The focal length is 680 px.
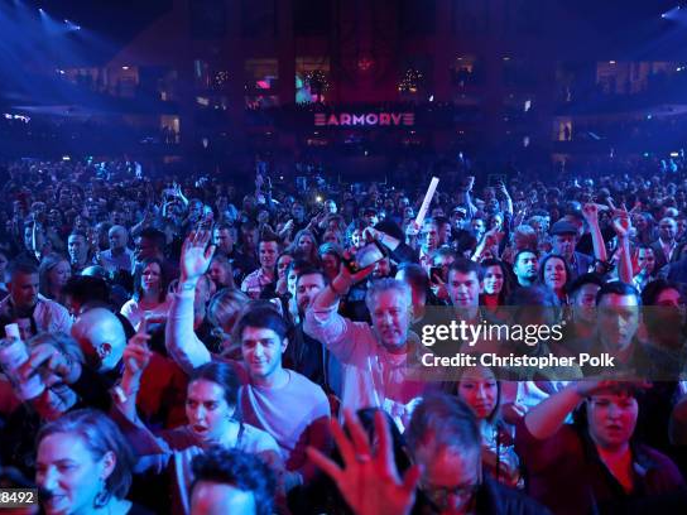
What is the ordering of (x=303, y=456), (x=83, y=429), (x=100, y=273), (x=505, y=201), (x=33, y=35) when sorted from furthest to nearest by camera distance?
(x=33, y=35) > (x=505, y=201) > (x=100, y=273) > (x=303, y=456) > (x=83, y=429)

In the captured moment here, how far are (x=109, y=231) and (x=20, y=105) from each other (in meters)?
20.0

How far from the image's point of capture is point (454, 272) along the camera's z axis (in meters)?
4.21

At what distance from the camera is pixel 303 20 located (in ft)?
92.5

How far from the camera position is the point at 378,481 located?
4.80 feet

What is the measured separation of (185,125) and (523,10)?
14.8 meters

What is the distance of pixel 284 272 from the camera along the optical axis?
5195mm

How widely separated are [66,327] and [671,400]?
354cm

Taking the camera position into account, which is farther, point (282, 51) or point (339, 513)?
point (282, 51)

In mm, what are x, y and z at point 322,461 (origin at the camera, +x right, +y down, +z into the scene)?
(-46, 447, 1483)

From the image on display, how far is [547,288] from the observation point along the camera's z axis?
4.27 meters

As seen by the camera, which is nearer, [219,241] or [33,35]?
[219,241]

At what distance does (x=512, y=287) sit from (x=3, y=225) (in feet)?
22.5

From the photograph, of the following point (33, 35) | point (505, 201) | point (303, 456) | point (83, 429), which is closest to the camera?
point (83, 429)

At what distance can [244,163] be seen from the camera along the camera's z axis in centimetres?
2398

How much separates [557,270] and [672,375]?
73.6 inches

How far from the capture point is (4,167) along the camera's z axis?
50.8 feet

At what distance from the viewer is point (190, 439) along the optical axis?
8.88ft

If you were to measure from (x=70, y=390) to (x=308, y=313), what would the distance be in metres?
1.11

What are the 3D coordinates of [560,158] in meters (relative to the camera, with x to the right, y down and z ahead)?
(7.98, -3.65, 25.01)

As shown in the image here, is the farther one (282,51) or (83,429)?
(282,51)

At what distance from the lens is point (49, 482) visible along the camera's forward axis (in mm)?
2167

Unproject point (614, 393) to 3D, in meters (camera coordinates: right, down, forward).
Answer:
(0.96, 0.48, 2.41)
